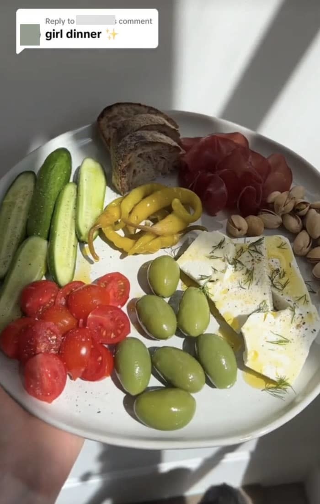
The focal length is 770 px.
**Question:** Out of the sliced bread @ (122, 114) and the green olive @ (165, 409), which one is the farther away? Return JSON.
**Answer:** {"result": "sliced bread"}

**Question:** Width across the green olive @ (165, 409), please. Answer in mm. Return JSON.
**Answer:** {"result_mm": 23}

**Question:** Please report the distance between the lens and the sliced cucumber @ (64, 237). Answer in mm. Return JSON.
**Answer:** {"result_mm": 472}

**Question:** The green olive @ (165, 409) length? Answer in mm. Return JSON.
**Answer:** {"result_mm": 33}

